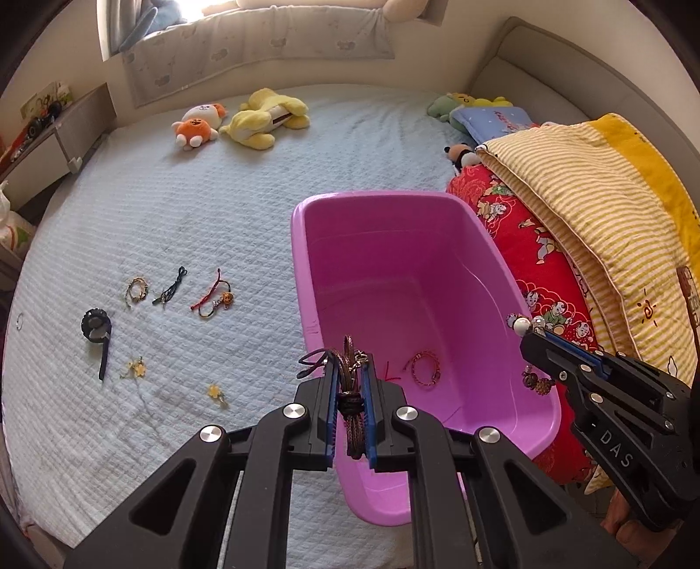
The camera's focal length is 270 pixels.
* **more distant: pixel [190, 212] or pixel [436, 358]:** Pixel [190, 212]
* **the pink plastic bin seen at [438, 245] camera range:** 414mm
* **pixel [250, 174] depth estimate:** 579mm
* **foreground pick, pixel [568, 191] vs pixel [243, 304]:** Pixel [568, 191]
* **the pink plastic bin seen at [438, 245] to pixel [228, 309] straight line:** 363mm
